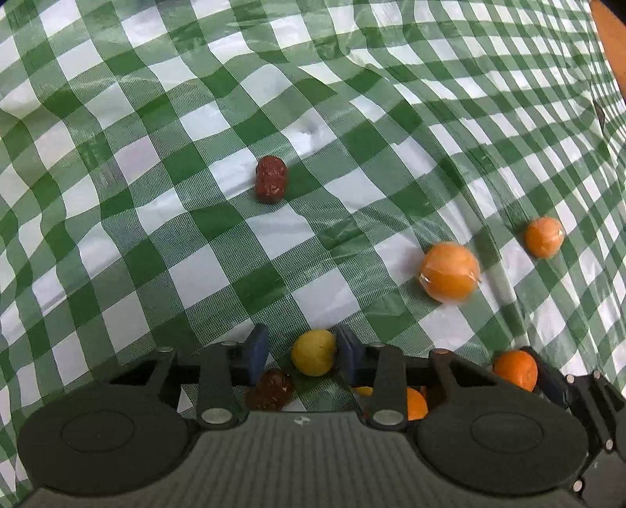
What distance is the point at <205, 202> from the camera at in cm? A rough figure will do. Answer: roughly 19 cm
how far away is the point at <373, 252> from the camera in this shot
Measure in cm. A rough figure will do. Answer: roughly 18 cm
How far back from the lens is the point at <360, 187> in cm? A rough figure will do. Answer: roughly 20 cm
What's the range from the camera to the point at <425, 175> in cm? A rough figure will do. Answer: roughly 19 cm
